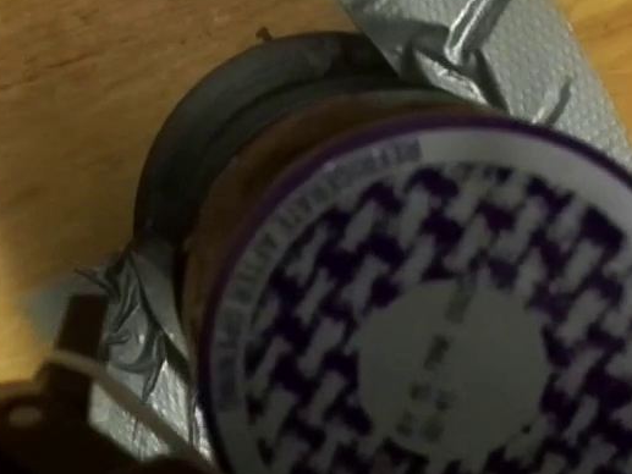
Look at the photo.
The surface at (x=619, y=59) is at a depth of 250 mm.
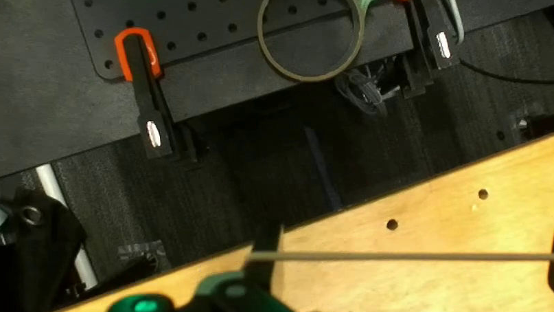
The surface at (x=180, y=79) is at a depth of 441 mm.
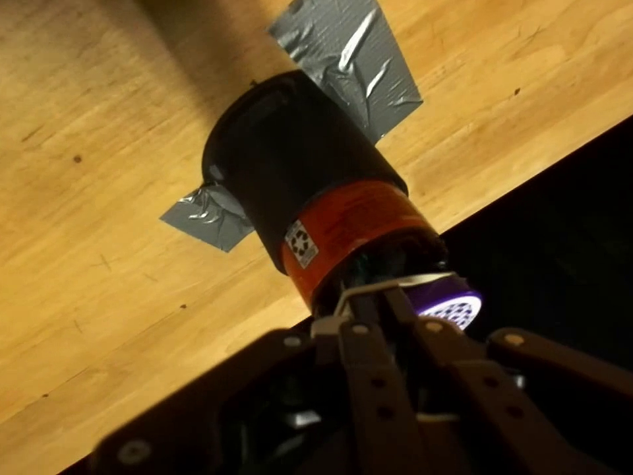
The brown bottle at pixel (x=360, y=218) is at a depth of 219 mm.
